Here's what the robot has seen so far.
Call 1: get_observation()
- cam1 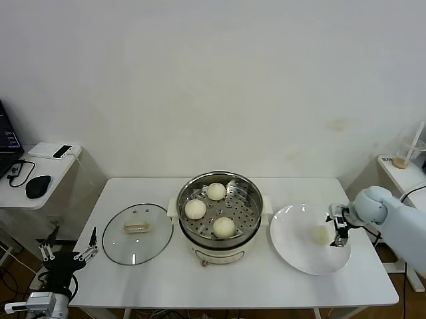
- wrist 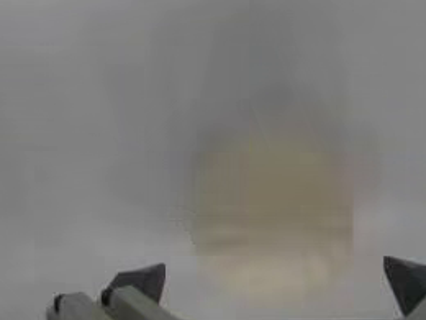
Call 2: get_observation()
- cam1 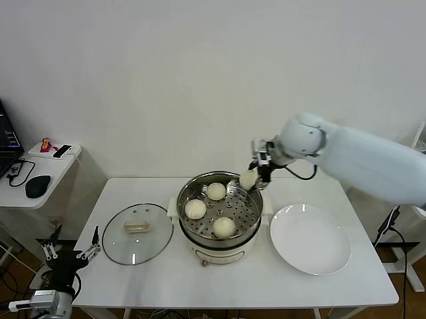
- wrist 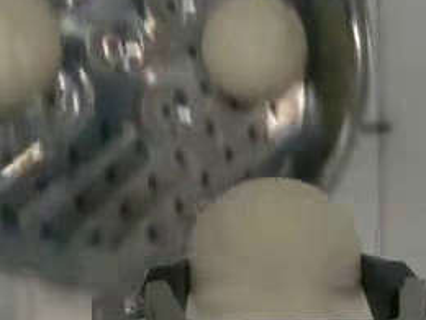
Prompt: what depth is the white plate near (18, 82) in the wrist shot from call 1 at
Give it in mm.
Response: around 237 millimetres

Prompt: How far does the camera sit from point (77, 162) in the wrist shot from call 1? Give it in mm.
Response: around 246 millimetres

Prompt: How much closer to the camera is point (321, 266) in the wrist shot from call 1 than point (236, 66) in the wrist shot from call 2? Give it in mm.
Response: 81 millimetres

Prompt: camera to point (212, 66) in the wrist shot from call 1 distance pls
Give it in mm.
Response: around 255 millimetres

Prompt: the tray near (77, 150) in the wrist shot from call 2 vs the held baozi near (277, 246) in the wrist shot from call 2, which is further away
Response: the tray

